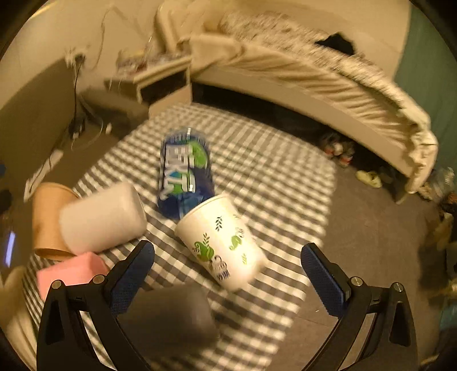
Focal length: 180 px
For my lab report, what is the width of the white paper cup at 213,231? (in m) A rough figure will do. 0.06
Which has the larger depth value, the white paper cup at 213,231 or the blue bottle? blue bottle
